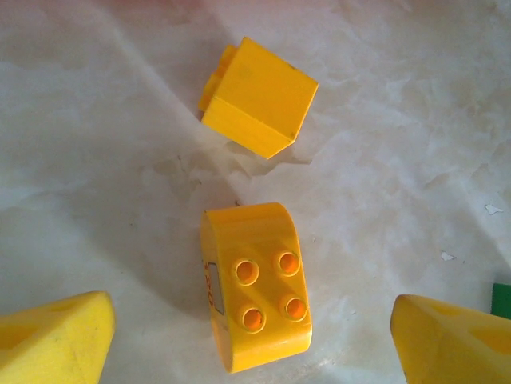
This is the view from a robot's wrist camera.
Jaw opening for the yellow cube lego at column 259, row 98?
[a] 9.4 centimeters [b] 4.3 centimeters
[b]
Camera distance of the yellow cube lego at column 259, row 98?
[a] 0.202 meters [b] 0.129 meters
[b]
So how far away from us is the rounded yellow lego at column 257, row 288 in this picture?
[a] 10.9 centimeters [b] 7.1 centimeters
[a]
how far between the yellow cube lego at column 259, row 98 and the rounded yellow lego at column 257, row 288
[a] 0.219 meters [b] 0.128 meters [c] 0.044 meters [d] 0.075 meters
[d]
